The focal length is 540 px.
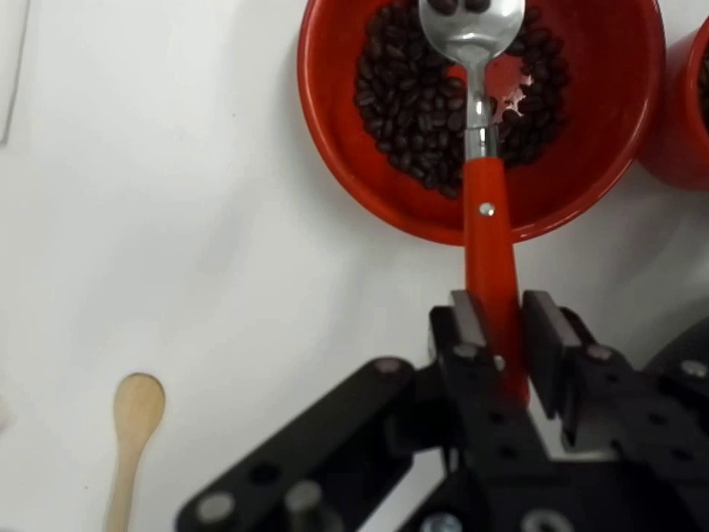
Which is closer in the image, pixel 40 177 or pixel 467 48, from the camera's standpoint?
pixel 467 48

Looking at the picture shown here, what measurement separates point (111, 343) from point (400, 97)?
0.219 meters

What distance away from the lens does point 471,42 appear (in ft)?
0.687

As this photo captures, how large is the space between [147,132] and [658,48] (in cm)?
26.5

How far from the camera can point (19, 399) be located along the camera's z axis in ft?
1.122

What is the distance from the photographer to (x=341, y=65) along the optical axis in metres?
0.277

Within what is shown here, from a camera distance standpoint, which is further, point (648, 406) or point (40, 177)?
point (40, 177)

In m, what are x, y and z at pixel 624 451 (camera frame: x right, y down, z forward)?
(0.048, 0.033, 0.092)

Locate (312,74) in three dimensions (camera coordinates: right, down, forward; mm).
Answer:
(-19, -88, 252)

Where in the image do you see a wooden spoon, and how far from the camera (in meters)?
(131, 421), 0.334 meters

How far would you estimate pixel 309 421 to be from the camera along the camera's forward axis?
0.344 ft

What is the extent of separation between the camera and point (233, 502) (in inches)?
3.42

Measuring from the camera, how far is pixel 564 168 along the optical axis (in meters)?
0.266

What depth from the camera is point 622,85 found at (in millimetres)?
243

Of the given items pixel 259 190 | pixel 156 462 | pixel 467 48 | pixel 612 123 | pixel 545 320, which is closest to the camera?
pixel 545 320

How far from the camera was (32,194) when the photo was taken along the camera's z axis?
1.080 ft

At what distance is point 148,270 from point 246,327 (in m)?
0.065

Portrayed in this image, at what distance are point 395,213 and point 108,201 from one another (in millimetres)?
176
